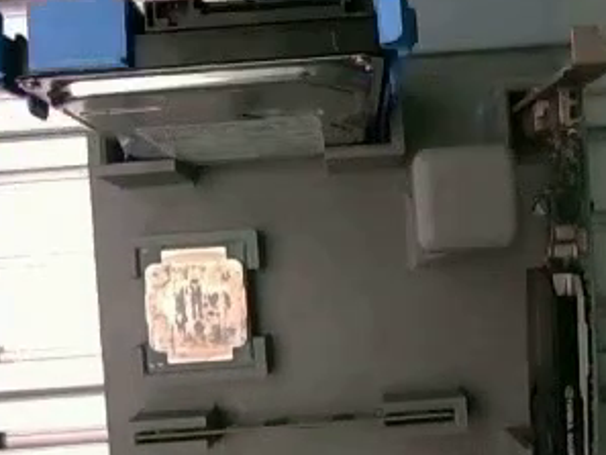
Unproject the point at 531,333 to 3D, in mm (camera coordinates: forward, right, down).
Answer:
(319, 93, 43)

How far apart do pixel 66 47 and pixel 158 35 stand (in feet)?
0.08

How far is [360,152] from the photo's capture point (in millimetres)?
325

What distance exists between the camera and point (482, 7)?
370 mm

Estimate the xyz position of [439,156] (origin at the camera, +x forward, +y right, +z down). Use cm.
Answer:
(22.4, 3.8, -2.0)

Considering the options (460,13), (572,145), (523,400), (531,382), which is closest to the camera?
(572,145)

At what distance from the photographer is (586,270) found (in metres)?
0.28

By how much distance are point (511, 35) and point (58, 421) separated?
0.897 feet

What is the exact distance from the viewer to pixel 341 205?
0.36 metres

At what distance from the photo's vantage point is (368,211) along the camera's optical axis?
359 mm

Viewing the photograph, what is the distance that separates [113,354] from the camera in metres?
0.37

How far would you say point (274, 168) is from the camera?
36.3 cm

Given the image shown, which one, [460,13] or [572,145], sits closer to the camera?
[572,145]

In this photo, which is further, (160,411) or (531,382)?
(160,411)

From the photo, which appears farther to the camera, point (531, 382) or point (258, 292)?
point (258, 292)

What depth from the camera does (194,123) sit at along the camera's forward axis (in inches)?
10.52

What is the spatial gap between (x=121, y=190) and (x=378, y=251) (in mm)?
118

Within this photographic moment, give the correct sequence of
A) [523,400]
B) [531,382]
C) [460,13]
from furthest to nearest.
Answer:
[460,13] > [523,400] > [531,382]

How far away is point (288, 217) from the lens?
1.185ft

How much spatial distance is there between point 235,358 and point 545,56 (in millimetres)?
197

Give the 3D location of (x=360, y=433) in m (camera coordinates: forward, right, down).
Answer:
(0.353, 0.026, 0.092)

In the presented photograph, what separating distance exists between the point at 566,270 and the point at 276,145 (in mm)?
120

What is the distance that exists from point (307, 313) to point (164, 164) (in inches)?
3.54
